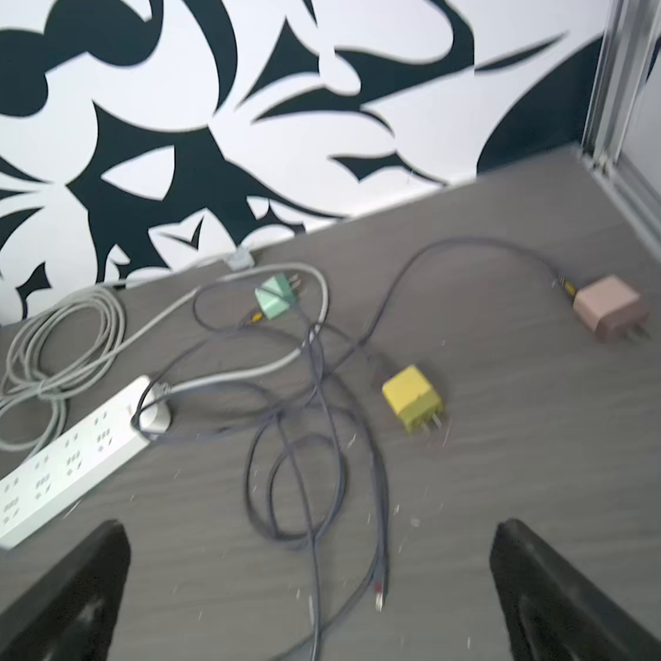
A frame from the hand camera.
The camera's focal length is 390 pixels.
end effector lateral offset to the white power strip = left by 26 centimeters
the white power strip camera range = 44 centimeters
